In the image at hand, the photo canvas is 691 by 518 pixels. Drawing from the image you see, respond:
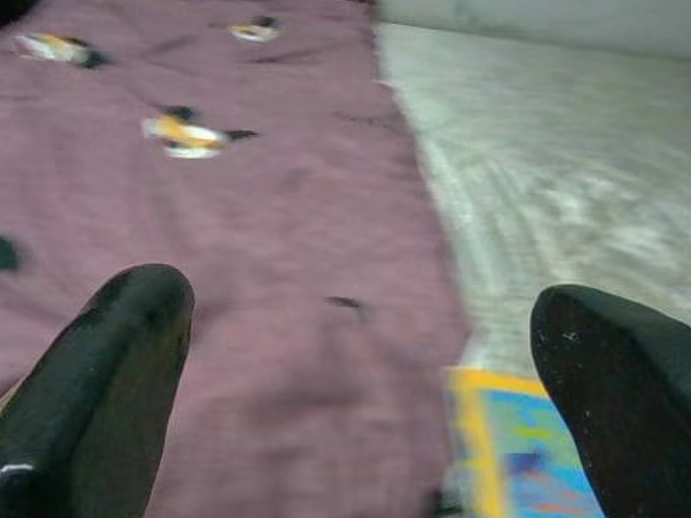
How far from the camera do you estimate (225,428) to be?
0.893 ft

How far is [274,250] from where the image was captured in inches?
18.53

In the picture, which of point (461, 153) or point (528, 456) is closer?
point (528, 456)

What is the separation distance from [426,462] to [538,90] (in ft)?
2.917

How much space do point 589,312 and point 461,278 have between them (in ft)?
1.421

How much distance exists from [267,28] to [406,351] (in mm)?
790

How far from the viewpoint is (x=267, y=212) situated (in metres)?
0.520

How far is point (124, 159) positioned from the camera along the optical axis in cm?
56.2

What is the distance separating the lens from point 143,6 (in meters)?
1.006

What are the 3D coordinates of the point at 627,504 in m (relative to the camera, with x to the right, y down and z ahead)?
(0.037, 0.032, 0.075)

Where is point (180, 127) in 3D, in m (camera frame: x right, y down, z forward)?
(-0.190, -0.152, 0.648)

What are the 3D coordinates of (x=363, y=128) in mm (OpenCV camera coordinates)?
(22, -162, 708)

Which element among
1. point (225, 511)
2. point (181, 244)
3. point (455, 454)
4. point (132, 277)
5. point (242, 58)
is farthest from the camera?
point (242, 58)

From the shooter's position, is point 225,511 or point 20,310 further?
point 20,310

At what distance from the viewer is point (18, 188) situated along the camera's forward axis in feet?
1.633

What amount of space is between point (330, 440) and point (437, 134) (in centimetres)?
58.0

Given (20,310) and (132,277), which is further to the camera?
(20,310)

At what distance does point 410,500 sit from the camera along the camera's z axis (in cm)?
30.4

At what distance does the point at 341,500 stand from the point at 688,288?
0.436 meters

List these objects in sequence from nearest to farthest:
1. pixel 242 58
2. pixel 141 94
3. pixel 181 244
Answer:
pixel 181 244 → pixel 141 94 → pixel 242 58

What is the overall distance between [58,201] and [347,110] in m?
0.392

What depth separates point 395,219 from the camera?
519 mm

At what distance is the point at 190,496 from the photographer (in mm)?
251
